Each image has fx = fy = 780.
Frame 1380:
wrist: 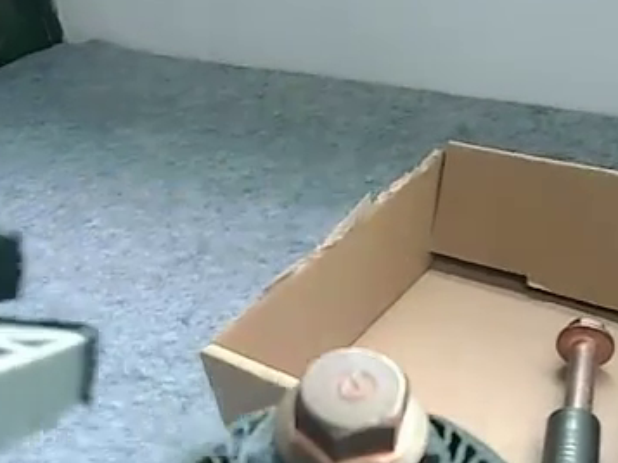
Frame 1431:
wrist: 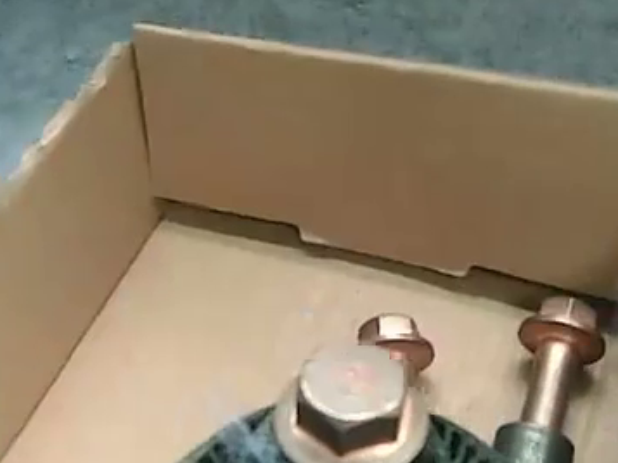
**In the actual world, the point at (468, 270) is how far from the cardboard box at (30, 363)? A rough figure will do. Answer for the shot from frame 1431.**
Approximately 11 centimeters.

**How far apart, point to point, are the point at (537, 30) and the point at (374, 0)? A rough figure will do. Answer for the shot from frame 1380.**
Approximately 12 centimeters.

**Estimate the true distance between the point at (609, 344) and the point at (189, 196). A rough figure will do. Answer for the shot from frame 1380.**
Approximately 26 centimeters.

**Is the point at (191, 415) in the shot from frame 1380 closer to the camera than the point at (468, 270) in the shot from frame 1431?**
No.

